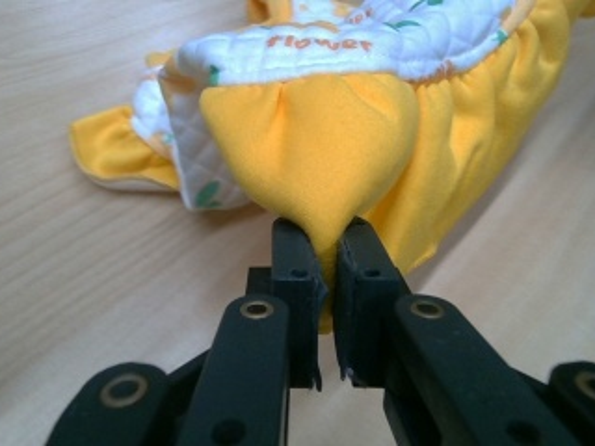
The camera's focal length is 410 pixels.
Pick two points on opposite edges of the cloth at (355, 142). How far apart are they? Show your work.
Actual size ≈ 21.6 cm
Endpoints: (73, 142), (517, 142)
Apparent size = 517 - 73 = 444 px
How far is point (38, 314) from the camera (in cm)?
16.2
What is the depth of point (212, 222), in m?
0.195
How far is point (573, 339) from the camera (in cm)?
18.1
